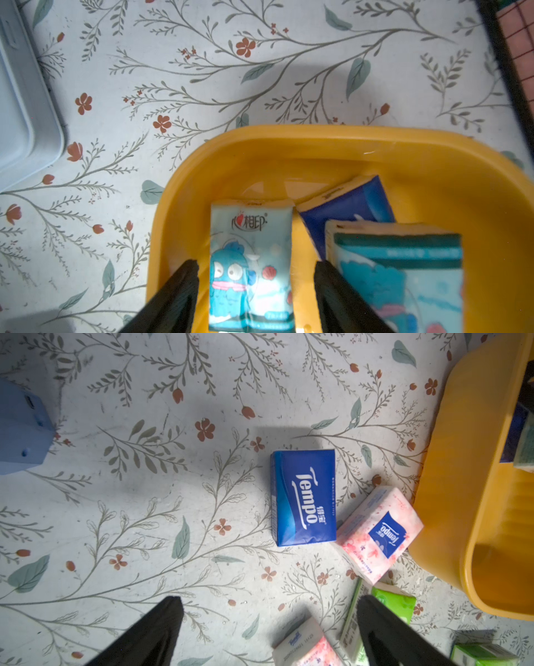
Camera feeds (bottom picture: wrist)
Query: As the gripper's camera sees it, which way, up or down, to aim at the dark blue packet at pixel (303, 497)?
[A] up [B] down
Result: [A]
Query: In which direction and by how much should the end effector translate sideways to align with the dark blue packet at pixel (303, 497)?
[A] left 3 cm [B] right 3 cm
Result: [B]
Query: how far till the fingertips are even with the dark blue packet at pixel (303, 497)
[A] 7 cm [B] 5 cm [C] 3 cm
Result: [A]
